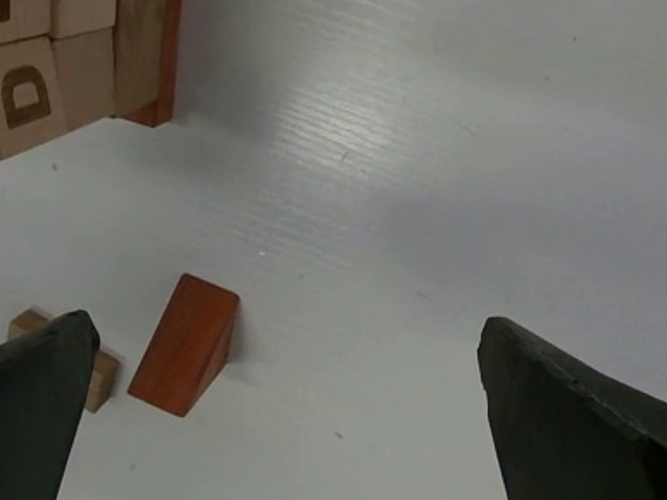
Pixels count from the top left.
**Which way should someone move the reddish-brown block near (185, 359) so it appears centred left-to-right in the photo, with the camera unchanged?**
right

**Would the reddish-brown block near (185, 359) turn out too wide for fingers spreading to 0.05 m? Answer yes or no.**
no

